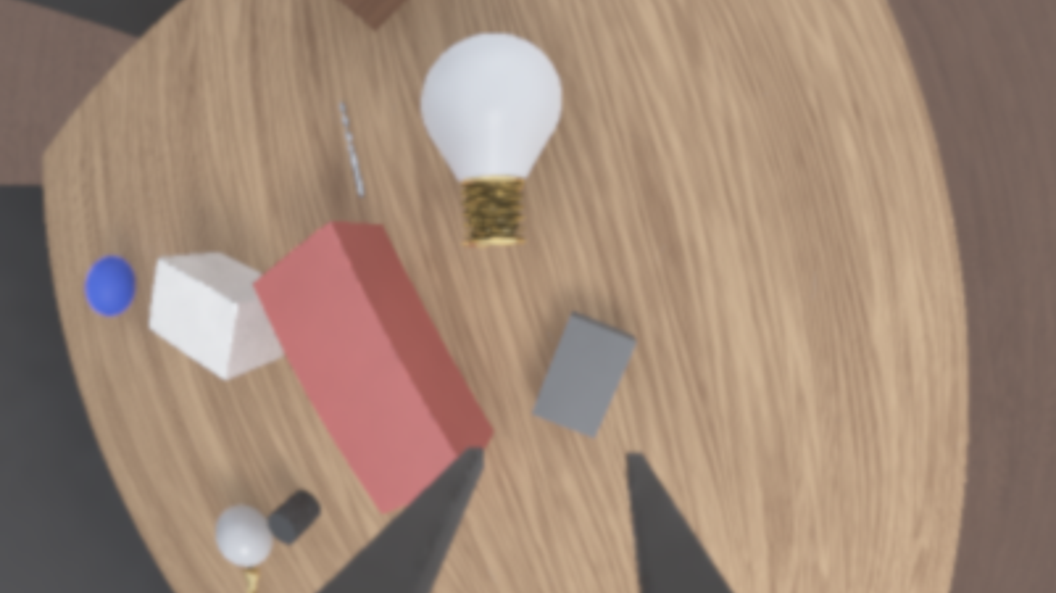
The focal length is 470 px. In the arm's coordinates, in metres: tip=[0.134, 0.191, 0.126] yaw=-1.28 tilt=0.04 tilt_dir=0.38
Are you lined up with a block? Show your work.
Block: pixel (583, 375)
Spot straight below the gripper: (569, 379)
Error right in the image: about 0.006 m
Error up in the image: about 0.002 m
Image right, in the arm's axes = (cos(yaw), sin(yaw)) = (cos(-1.28), sin(-1.28)) = (0.287, -0.958)
Image up, in the arm's axes = (-sin(yaw), cos(yaw)) = (0.958, 0.287)
Move = error right * image right + error up * image up = 0.006 * (0.287, -0.958) + 0.002 * (0.958, 0.287) = (0.004, -0.005) m
Goal = tip + move = (0.134, 0.191) + (0.004, -0.005) = (0.138, 0.186) m
Length of the move = sqrt(0.004^2 + (-0.005)^2) = 0.006 m
Lined up (within 0.02 m)? 0.006 < 0.02, so yes
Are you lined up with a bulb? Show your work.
Bulb: pixel (491, 127)
Spot straight below the gripper: (569, 379)
Error right in the image: about -0.027 m
Error up in the image: about 0.099 m
Image right, in the arm's axes = (cos(yaw), sin(yaw)) = (cos(-1.28), sin(-1.28)) = (0.287, -0.958)
Image up, in the arm's axes = (-sin(yaw), cos(yaw)) = (0.958, 0.287)
Move = error right * image right + error up * image up = -0.027 * (0.287, -0.958) + 0.099 * (0.958, 0.287) = (0.087, 0.054) m
Goal = tip + move = (0.134, 0.191) + (0.087, 0.054) = (0.221, 0.245) m
Length of the move = sqrt(0.087^2 + 0.054^2) = 0.102 m
Lined up (within 0.02 m)? 0.102 >= 0.02, so no
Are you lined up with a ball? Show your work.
Ball: pixel (243, 536)
Spot straight below the gripper: (569, 379)
Error right in the image: about -0.195 m
Error up in the image: about -0.103 m
Image right, in the arm's axes = (cos(yaw), sin(yaw)) = (cos(-1.28), sin(-1.28)) = (0.287, -0.958)
Image up, in the arm's axes = (-sin(yaw), cos(yaw)) = (0.958, 0.287)
Move = error right * image right + error up * image up = -0.195 * (0.287, -0.958) + (-0.103) * (0.958, 0.287) = (-0.155, 0.157) m
Goal = tip + move = (0.134, 0.191) + (-0.155, 0.157) = (-0.021, 0.348) m
Length of the move = sqrt((-0.155)^2 + 0.157^2) = 0.221 m
Lined up (within 0.02 m)? 0.221 >= 0.02, so no
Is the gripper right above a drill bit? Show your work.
Drill bit: pixel (351, 148)
Spot straight below the gripper: (569, 379)
Error right in the image: about -0.110 m
Error up in the image: about 0.107 m
Image right, in the arm's axes = (cos(yaw), sin(yaw)) = (cos(-1.28), sin(-1.28)) = (0.287, -0.958)
Image up, in the arm's axes = (-sin(yaw), cos(yaw)) = (0.958, 0.287)
Move = error right * image right + error up * image up = -0.110 * (0.287, -0.958) + 0.107 * (0.958, 0.287) = (0.071, 0.136) m
Goal = tip + move = (0.134, 0.191) + (0.071, 0.136) = (0.205, 0.327) m
Length of the move = sqrt(0.071^2 + 0.136^2) = 0.153 m
Lined up (within 0.02 m)? 0.153 >= 0.02, so no
